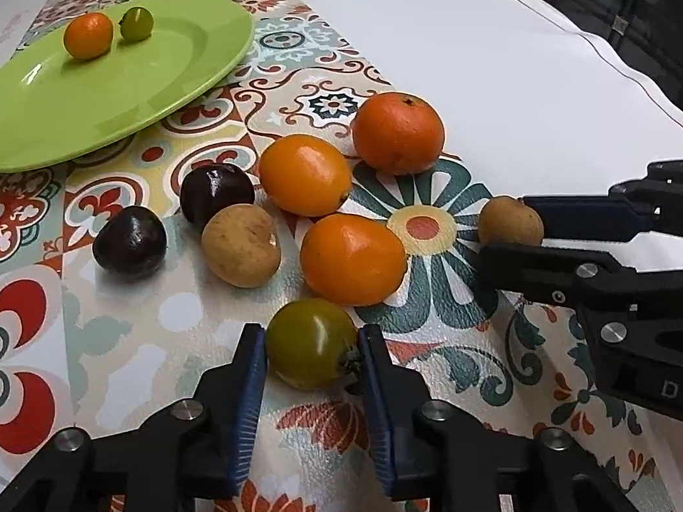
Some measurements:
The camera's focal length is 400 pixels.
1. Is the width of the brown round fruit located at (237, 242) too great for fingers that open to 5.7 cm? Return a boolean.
false
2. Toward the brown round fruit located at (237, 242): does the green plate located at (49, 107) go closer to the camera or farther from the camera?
closer
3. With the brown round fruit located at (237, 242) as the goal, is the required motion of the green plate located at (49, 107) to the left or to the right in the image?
right
